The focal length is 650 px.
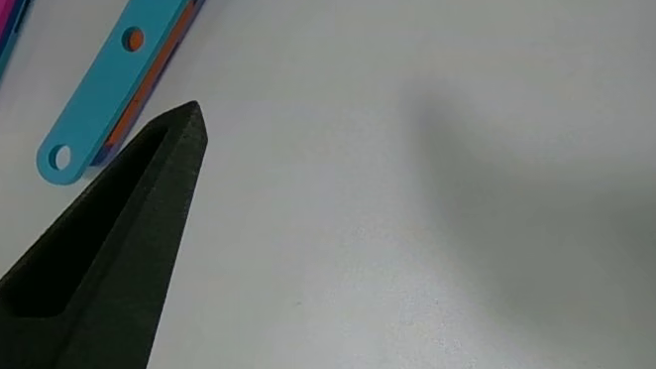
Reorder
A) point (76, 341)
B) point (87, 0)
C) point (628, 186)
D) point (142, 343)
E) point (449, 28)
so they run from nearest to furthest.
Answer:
point (76, 341) → point (142, 343) → point (628, 186) → point (449, 28) → point (87, 0)

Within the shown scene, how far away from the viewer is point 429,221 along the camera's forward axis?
204 mm

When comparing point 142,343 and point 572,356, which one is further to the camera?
point 572,356

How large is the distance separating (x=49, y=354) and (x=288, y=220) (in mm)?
145

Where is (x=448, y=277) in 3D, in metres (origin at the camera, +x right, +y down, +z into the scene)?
(0.038, 0.029, 0.201)

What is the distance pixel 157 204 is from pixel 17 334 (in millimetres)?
31

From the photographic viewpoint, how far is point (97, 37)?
0.256 meters

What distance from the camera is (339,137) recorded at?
217 mm

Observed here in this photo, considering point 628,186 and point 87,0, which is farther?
point 87,0

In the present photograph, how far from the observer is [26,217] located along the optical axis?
0.263 m

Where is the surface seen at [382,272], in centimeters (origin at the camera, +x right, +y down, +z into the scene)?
(1.8, 2.8, 20.9)

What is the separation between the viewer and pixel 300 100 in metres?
0.223

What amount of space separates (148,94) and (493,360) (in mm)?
153

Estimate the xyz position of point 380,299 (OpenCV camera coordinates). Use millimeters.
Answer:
(17, 36, 208)

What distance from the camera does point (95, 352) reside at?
87mm

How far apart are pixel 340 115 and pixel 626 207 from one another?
96 millimetres

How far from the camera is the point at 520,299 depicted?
0.192 meters

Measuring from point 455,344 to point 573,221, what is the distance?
0.052 meters

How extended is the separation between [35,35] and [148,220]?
0.648 feet

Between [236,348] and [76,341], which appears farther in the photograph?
[236,348]

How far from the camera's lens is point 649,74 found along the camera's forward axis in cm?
18.2

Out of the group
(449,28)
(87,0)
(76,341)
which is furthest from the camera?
(87,0)

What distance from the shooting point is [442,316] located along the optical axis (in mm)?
200
